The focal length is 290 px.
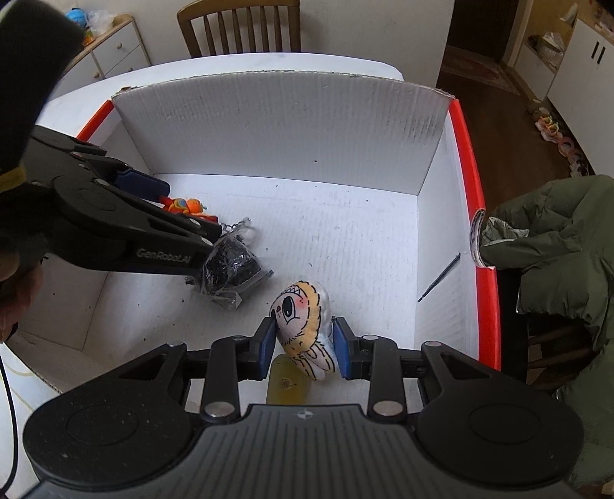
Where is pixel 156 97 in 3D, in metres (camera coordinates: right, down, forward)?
(-0.120, -0.129, 0.186)

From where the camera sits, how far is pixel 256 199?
24.9 cm

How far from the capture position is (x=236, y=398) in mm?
61

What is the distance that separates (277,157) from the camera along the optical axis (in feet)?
0.767

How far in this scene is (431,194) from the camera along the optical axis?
19.3 centimetres

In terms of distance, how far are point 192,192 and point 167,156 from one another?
1.87 inches

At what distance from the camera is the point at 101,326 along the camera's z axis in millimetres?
203

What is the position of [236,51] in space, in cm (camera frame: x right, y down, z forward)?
(-26.2, -79.0, 88.3)

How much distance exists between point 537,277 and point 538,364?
7.64 inches

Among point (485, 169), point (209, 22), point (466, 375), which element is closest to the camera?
point (466, 375)

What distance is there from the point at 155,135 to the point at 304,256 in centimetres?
17.7

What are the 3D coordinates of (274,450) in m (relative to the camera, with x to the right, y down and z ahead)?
(-0.006, 0.036, 0.044)

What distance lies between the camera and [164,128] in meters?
0.215

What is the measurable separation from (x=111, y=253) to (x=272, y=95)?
153 millimetres

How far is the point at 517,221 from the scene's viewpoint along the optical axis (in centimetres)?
46.9

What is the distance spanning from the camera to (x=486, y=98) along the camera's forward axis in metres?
1.529

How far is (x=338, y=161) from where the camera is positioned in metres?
0.226

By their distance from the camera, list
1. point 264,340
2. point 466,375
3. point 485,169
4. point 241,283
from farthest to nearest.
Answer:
1. point 485,169
2. point 241,283
3. point 264,340
4. point 466,375

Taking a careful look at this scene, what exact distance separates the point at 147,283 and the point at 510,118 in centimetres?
220.6

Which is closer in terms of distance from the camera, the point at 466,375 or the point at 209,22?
the point at 466,375

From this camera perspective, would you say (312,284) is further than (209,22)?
No

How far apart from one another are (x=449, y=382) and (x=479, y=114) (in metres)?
1.998

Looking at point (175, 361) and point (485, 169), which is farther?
point (485, 169)
